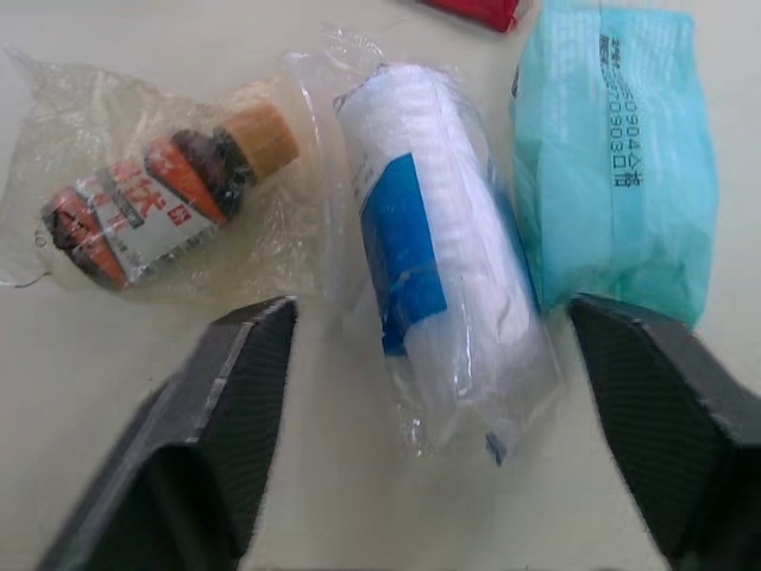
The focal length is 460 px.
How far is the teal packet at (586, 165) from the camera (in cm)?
11.0
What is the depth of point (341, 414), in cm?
10.8
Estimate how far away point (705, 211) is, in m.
0.106
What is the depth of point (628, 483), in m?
0.079
